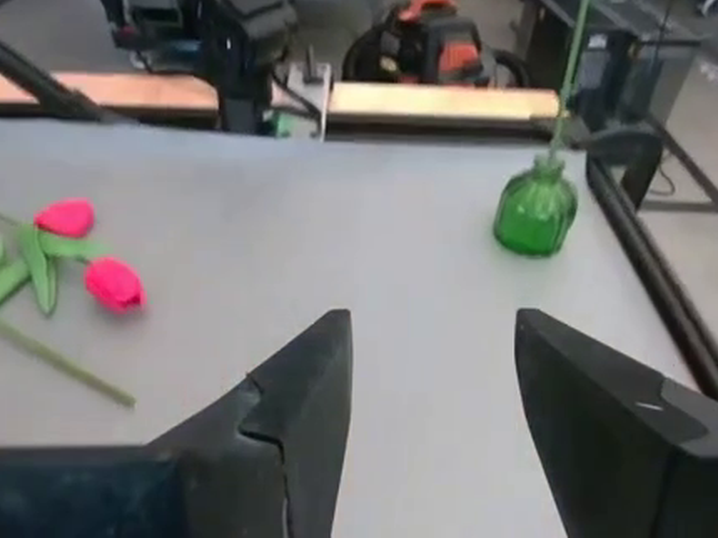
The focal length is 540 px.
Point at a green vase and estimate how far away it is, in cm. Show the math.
Location: (538, 201)
Edge pixels: (522, 252), (554, 157)
Span in the image = √((554 - 522)² + (252 - 157)²) = 100 px
Physical span ≈ 8.6 cm
Depth = focal length × physical span / span in the image = 540 × 8.6 / 100 = 46.4 cm
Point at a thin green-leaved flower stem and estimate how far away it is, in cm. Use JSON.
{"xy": [37, 348], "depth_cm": 36.6}
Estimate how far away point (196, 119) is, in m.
0.599
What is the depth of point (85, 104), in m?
0.534
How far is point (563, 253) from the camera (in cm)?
48.1
